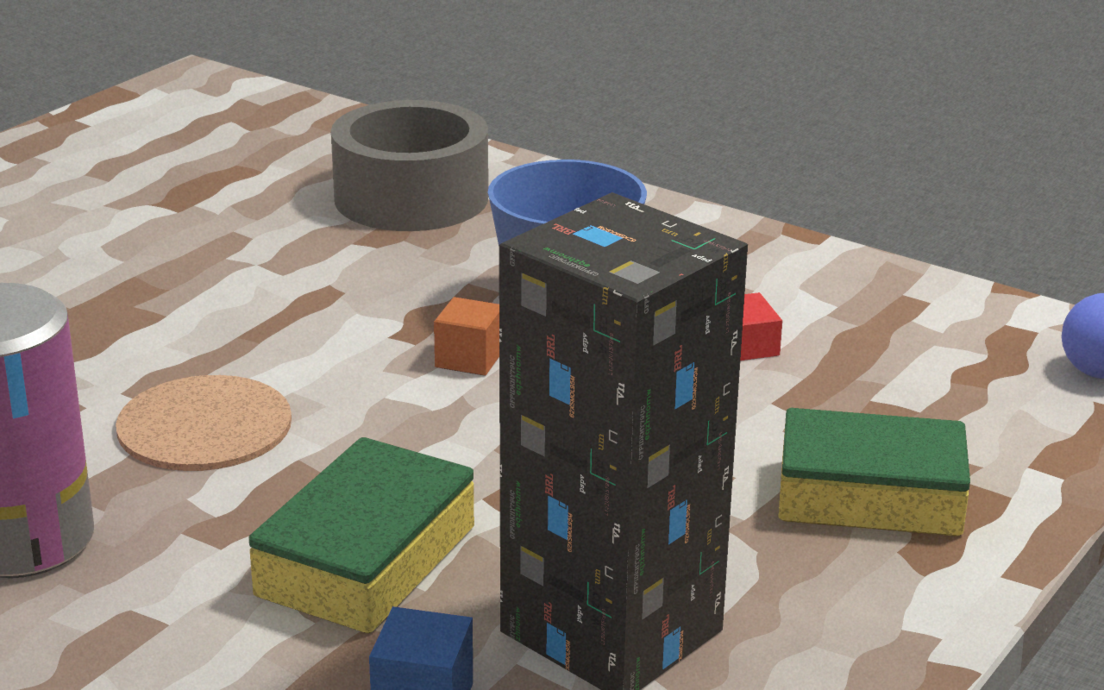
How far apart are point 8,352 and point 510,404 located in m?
0.219

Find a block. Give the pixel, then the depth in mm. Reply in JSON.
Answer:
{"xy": [467, 336], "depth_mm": 1043}

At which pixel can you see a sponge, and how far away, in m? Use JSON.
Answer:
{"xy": [875, 472], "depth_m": 0.912}

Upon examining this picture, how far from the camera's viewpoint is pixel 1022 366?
1068 millimetres

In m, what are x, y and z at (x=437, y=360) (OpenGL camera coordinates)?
(-0.062, -0.008, -1.056)

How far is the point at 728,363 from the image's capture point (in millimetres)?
783

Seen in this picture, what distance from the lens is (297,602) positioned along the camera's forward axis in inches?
33.90

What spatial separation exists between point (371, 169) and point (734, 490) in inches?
14.20

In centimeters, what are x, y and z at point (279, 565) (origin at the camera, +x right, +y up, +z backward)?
(-12.0, -9.7, -85.6)

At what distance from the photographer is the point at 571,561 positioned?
80.1 cm

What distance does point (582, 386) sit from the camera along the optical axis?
75.8cm

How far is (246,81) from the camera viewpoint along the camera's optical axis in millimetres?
1431

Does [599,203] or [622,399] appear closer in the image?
[622,399]

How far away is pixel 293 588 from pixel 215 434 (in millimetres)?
156

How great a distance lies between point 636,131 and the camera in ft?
10.835

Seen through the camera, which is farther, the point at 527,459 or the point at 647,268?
the point at 527,459

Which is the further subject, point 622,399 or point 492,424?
point 492,424

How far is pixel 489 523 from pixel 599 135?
239.9cm

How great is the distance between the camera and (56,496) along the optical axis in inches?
34.35
